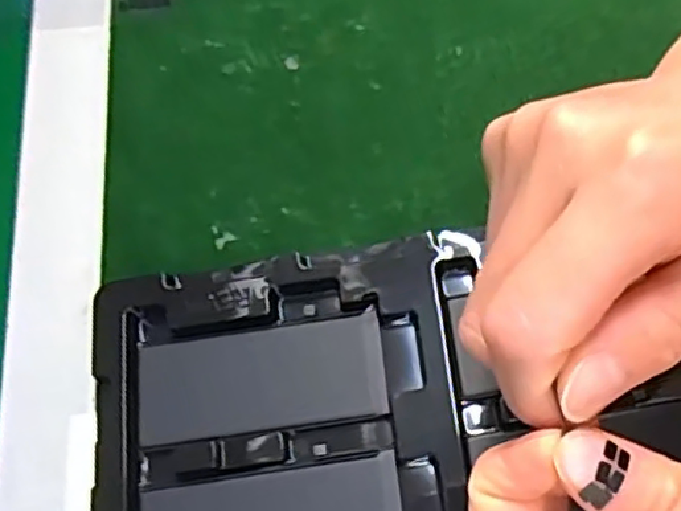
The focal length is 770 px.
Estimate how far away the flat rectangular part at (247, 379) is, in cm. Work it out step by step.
Endpoints: (138, 396), (384, 362)
Actual size ≈ 10.1 cm
Size in pixels = sqrt((384 - 138)^2 + (396 - 362)^2) = 248 px
Depth = focal length * actual size / size in pixels = 770 * 10.1 / 248 = 31.4 cm
